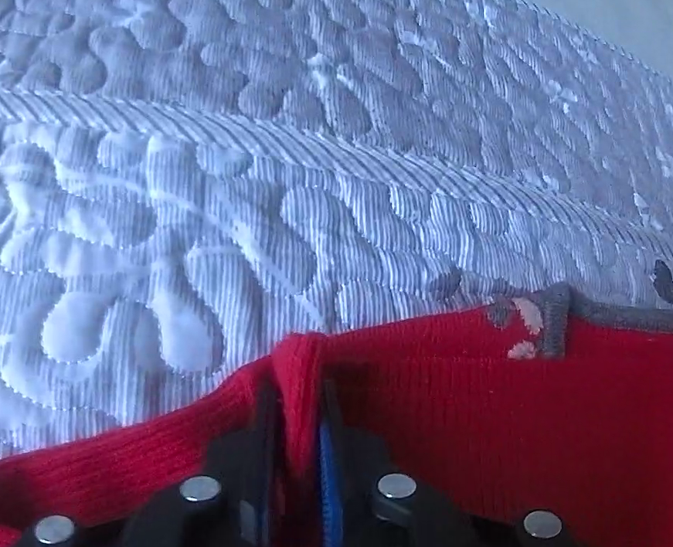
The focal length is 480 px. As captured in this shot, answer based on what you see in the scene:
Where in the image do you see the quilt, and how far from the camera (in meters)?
(61, 171), 0.135 meters

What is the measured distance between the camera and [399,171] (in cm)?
17.7

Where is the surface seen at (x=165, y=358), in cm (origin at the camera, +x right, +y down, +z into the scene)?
(-4.7, 2.4, 12.6)

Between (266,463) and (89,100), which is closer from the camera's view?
(266,463)

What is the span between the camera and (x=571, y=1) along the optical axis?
289mm

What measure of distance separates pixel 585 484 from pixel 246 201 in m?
0.157

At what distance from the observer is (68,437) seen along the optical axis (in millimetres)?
108

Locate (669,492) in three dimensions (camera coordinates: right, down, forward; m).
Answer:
(0.147, 0.093, 0.153)

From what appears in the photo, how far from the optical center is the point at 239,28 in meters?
0.181

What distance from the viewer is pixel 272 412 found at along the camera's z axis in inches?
4.19

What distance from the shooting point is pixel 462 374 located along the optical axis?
0.477 ft

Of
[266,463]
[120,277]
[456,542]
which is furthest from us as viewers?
[120,277]

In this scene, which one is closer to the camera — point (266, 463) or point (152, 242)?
point (266, 463)

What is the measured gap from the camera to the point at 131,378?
4.73 inches

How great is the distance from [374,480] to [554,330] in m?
0.108

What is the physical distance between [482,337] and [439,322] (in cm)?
1.7

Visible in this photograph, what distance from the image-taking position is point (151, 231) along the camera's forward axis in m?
0.138

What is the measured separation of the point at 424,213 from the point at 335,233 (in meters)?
0.037
